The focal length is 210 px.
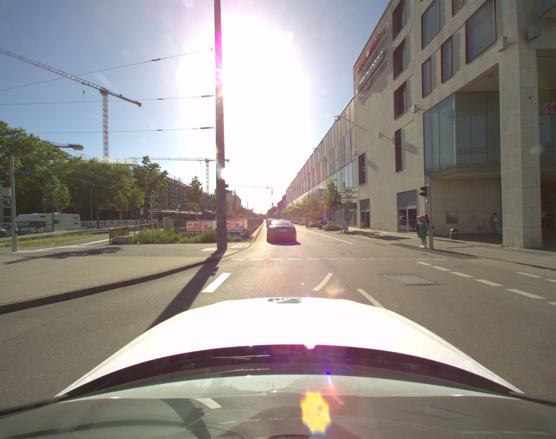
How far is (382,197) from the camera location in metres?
21.2

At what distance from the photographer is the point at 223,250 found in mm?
9794

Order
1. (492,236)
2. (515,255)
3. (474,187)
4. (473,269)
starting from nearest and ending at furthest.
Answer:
1. (473,269)
2. (515,255)
3. (492,236)
4. (474,187)

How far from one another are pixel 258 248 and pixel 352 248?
480cm

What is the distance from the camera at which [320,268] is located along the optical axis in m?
6.30

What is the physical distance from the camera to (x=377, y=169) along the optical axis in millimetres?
21853

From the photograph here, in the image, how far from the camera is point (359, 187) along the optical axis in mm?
26164

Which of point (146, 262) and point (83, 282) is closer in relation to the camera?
point (83, 282)

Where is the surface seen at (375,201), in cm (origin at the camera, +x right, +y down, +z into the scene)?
(1012, -184, 2255)

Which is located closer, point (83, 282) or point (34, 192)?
point (83, 282)

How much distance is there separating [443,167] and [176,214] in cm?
3883

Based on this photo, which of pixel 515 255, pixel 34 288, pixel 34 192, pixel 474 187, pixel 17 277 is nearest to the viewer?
pixel 34 288

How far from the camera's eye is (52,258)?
24.1ft

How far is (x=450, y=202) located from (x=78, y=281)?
20513mm

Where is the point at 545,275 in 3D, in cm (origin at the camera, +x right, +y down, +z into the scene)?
(698, 151, 552)

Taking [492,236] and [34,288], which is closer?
[34,288]

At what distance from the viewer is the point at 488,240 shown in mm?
12481

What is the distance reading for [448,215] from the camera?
15.5 m

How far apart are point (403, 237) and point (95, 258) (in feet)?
57.5

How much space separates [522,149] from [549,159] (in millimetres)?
6502

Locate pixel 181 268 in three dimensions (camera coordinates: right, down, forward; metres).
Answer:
(-2.98, 1.46, 6.14)

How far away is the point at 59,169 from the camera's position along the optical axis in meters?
55.6

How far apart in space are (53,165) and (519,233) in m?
82.7
